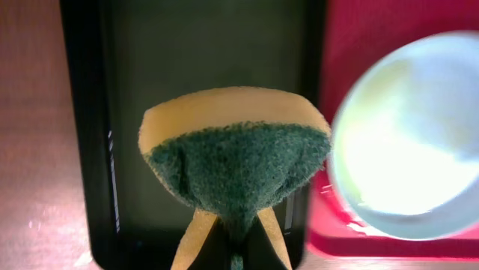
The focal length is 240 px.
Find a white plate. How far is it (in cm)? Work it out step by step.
Pixel: (405, 157)
Edge pixels: (403, 46), (403, 238)
Apparent size = 238 − 46 = 192 px
Actual size ≈ 18.3 cm
Distance from the camera = focal length × actual size ÷ apparent size = 240 × 18.3 ÷ 192 = 22.9 cm
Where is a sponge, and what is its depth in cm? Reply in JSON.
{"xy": [233, 142], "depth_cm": 6.7}
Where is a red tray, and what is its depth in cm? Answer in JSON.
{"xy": [373, 25], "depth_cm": 20.8}
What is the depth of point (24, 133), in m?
0.227
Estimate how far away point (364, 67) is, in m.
0.215
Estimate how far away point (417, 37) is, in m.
0.211
